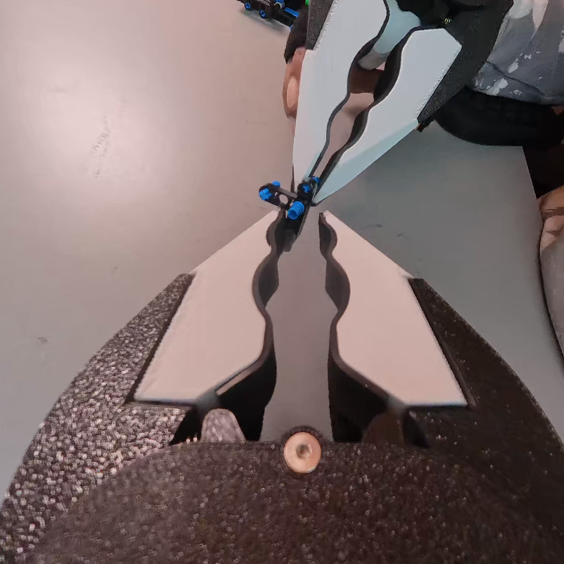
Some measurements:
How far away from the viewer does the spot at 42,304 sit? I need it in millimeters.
The camera is separated from the spot at 42,304 by 169 millimeters.
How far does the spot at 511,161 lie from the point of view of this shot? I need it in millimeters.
From the viewpoint of this photo, the spot at 511,161 is 273 millimeters away.
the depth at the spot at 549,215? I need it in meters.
The estimated depth of the spot at 549,215 from the camera is 0.256 meters.
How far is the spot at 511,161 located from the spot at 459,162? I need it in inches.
The actual distance between the spot at 511,161 and the spot at 459,162 is close to 2.4 inches.
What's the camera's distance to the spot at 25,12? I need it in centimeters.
From where the picture was taken, the spot at 25,12 is about 23.3 centimeters away.
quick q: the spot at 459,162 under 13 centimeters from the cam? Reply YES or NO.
NO
